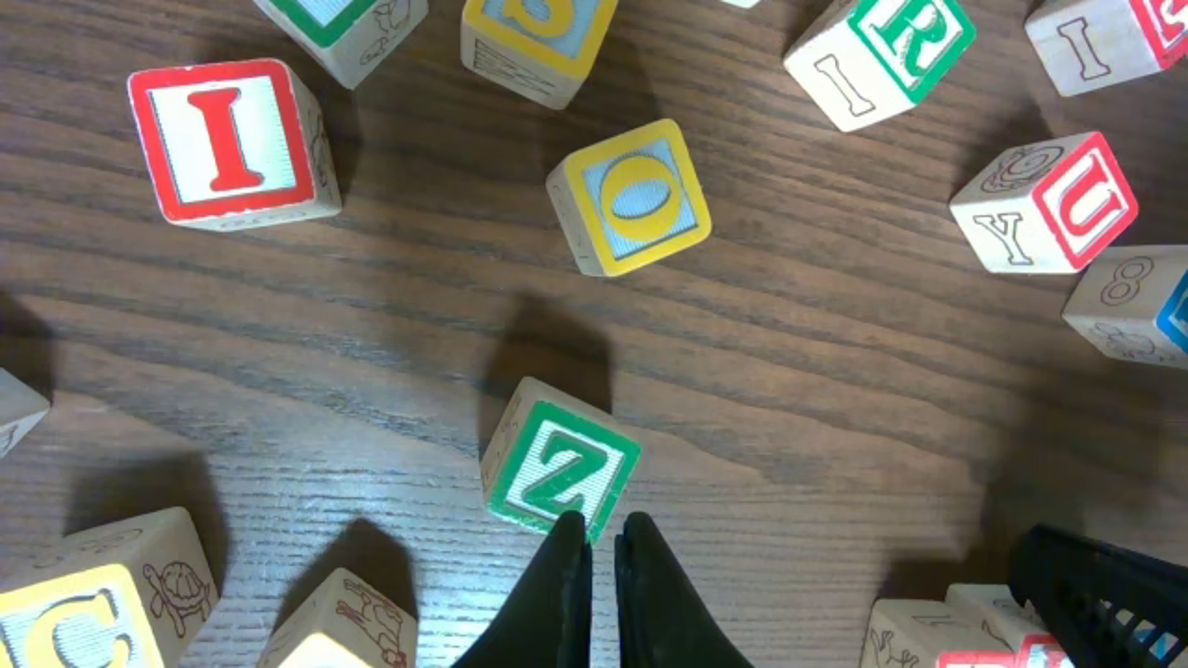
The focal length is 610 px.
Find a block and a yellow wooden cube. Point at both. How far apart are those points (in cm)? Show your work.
Block: at (624, 186), depth ≈ 14.0 cm
Yellow wooden cube: at (529, 38), depth ≈ 13.2 cm
Difference in the image plane ≈ 3.7 cm
Depth difference = 14.0 − 13.2 = 0.8 cm
Total distance = √(difference in the image plane² + depth difference²) = √(3.7² + 0.8²) = 3.8 cm
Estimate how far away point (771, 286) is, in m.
0.18
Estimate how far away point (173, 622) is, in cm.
13.6
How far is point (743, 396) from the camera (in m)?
0.19
